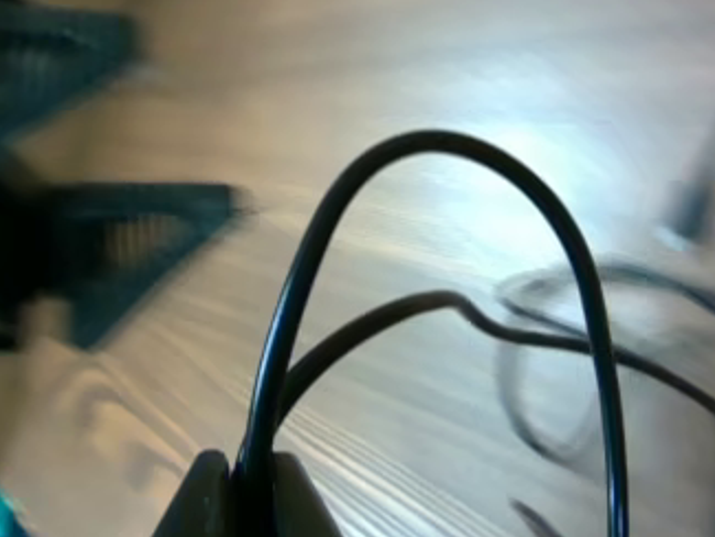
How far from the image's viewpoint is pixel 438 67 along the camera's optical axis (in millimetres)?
494

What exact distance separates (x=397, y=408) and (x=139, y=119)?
48.6cm

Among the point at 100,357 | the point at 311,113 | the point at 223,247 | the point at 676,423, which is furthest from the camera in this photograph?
the point at 100,357

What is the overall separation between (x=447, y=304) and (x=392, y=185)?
0.10 metres

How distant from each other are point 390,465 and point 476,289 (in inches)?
4.89

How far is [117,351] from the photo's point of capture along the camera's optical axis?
2.364ft

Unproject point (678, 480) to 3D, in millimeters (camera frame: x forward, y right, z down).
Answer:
(358, 145, 97)

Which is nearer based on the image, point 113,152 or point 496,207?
point 496,207

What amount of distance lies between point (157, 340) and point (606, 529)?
0.44 meters

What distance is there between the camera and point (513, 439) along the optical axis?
0.41 meters

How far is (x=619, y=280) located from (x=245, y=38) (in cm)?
42.5

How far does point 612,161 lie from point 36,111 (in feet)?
1.06

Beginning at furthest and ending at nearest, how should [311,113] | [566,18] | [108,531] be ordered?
[108,531] > [311,113] > [566,18]

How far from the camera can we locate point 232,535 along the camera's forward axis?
7.9 cm

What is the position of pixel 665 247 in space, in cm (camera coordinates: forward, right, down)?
(37.8, 15.0, -1.1)

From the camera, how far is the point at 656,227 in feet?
1.25

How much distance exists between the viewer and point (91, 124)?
0.87 meters

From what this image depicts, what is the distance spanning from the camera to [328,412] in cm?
51.0

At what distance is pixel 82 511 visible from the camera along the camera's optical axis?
2.346 ft

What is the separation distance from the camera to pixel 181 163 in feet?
2.30

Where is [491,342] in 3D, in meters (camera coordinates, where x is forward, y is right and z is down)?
(0.434, 0.076, 0.042)

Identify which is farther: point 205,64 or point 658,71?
point 205,64

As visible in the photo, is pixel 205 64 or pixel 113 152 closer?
pixel 205 64
